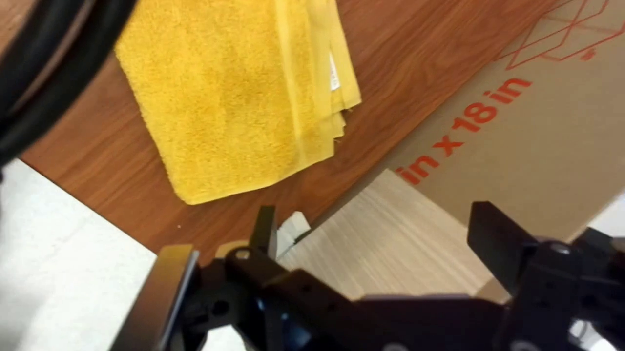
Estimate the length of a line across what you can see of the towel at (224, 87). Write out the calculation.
Physical size ≈ 16.6 cm
Endpoints: (140, 110), (348, 54)
Apparent size = √((348 − 140)² + (110 − 54)²) = 215 px
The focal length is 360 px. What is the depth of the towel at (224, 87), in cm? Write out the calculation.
Depth = focal length × physical size / apparent size = 360 × 16.6 / 215 = 27.8 cm
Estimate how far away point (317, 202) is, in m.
0.351
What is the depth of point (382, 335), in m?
0.072
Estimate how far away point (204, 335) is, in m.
0.113
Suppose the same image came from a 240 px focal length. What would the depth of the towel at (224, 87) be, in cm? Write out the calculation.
Depth = focal length × physical size / apparent size = 240 × 16.6 / 215 = 18.5 cm
